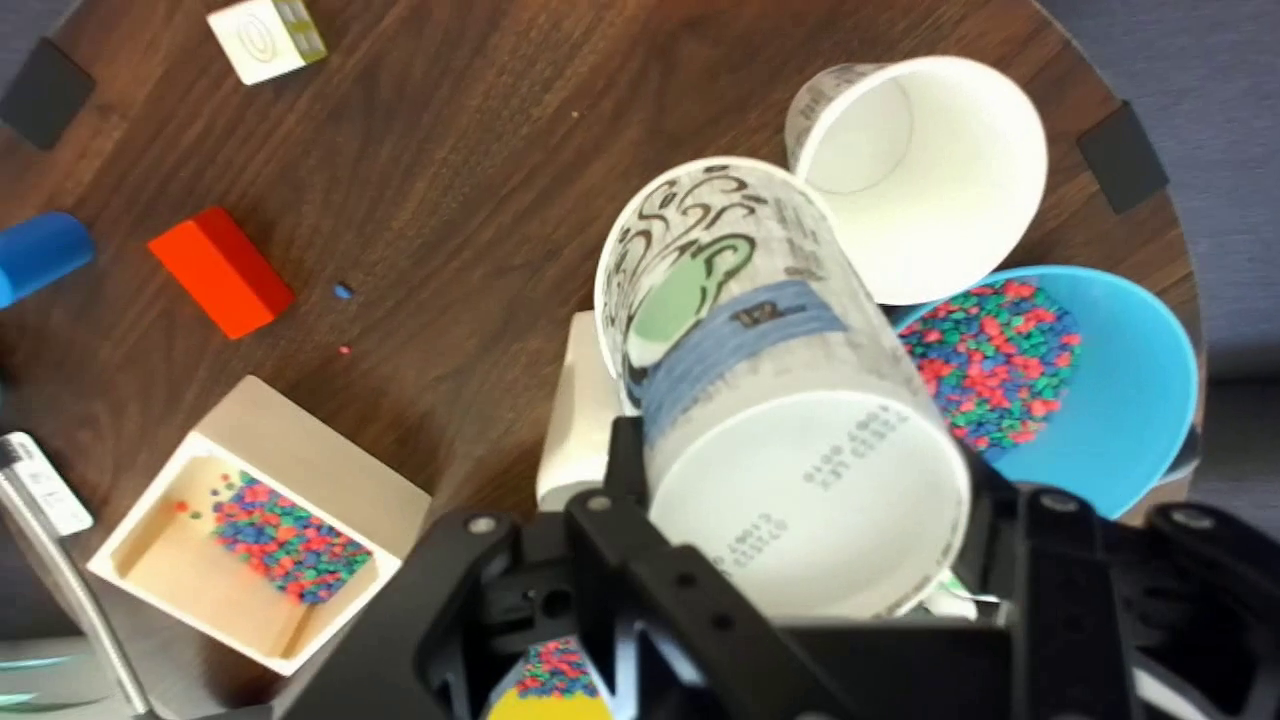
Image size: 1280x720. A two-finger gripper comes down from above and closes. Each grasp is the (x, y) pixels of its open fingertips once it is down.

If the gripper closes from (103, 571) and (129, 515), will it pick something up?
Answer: No

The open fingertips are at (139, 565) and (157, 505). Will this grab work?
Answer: No

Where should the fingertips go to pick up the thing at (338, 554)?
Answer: [[156, 409], [233, 476]]

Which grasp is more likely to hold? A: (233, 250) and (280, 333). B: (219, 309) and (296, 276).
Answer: B

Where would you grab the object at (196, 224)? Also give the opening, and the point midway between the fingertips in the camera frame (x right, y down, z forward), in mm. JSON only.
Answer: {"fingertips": [[173, 193], [283, 333]], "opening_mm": 88, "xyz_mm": [-222, -53, 393]}

